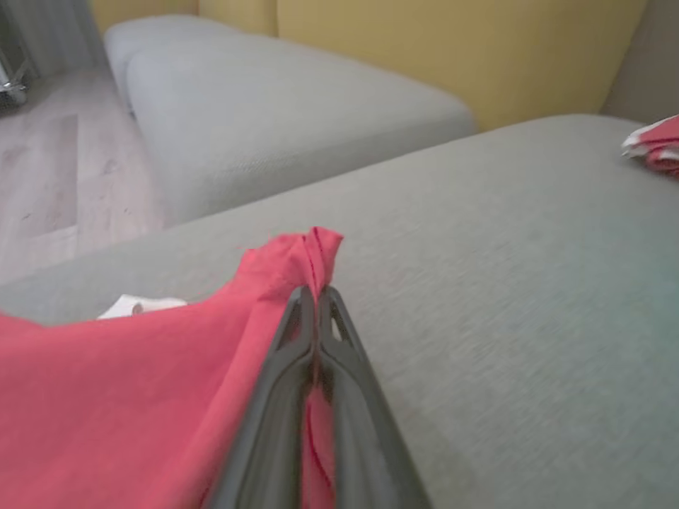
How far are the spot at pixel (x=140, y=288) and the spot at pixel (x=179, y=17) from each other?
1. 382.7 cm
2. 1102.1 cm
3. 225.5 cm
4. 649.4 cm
3
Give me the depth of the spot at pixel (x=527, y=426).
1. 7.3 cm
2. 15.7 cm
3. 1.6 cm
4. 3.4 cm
2
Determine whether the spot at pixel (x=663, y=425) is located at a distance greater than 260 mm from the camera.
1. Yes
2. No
2
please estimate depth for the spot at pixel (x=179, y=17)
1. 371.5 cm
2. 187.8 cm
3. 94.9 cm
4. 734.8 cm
2
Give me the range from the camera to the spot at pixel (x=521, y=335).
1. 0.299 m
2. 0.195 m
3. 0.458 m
2
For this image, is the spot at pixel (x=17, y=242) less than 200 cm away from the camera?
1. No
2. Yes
2
